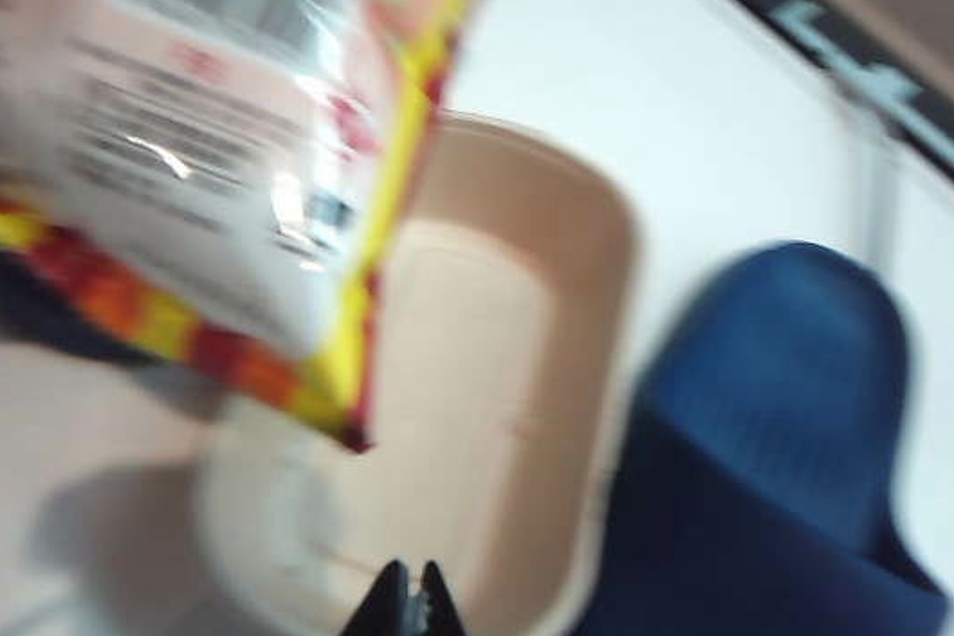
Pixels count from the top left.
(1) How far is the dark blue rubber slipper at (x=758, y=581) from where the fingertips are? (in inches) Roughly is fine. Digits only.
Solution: 6
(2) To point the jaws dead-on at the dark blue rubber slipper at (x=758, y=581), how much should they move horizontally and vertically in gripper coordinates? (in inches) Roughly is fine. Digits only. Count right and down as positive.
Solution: [3, 4]
